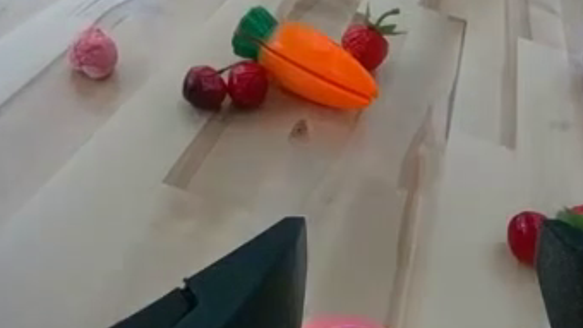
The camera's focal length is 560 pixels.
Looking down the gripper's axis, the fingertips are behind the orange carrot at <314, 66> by 23.5 centimeters.
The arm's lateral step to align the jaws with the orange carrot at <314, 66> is 4.6 centimeters left.
